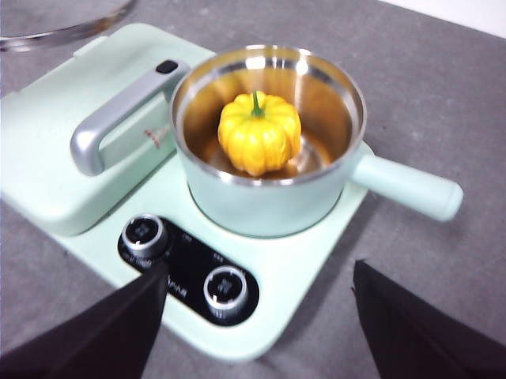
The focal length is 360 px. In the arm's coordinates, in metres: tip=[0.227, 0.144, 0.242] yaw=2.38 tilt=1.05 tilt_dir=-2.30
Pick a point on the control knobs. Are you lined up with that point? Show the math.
Control knobs: at (225, 287)
Going straight down, the gripper lands: below the image
Gap right in the image ≈ -0.033 m
Gap up in the image ≈ 0.056 m
Image right, in the arm's axes = (cos(yaw), sin(yaw)) = (cos(2.38), sin(2.38)) = (-0.724, 0.690)
Image up, in the arm's axes = (-sin(yaw), cos(yaw)) = (-0.690, -0.724)
Move = gap right × image right + gap up × image up = -0.033 × (-0.724, 0.690) + 0.056 × (-0.690, -0.724) = (-0.015, -0.063) m
New position = tip + move = (0.227, 0.144) + (-0.015, -0.063) = (0.212, 0.081) m
Length of the move = √((-0.015)² + (-0.063)²) = 0.065 m
Lined up (within 0.02 m)? 0.065 ≥ 0.02, so no
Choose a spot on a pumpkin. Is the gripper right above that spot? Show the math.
Pumpkin: at (260, 133)
Going straight down, the gripper lands: below the image
Gap right in the image ≈ -0.006 m
Gap up in the image ≈ 0.183 m
Image right, in the arm's axes = (cos(yaw), sin(yaw)) = (cos(2.38), sin(2.38)) = (-0.724, 0.690)
Image up, in the arm's axes = (-sin(yaw), cos(yaw)) = (-0.690, -0.724)
Move = gap right × image right + gap up × image up = -0.006 × (-0.724, 0.690) + 0.183 × (-0.690, -0.724) = (-0.122, -0.137) m
New position = tip + move = (0.227, 0.144) + (-0.122, -0.137) = (0.105, 0.007) m
Length of the move = √((-0.122)² + (-0.137)²) = 0.183 m
Lined up (within 0.02 m)? 0.183 ≥ 0.02, so no
